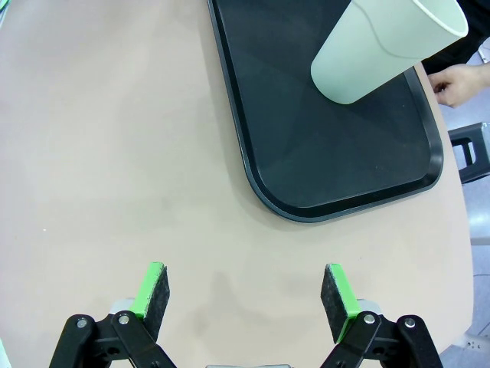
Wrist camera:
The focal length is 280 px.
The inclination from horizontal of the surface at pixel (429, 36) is 82 degrees.
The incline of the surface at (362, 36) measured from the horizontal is 86 degrees.
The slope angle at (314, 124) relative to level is 0 degrees.
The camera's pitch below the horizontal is 75 degrees.
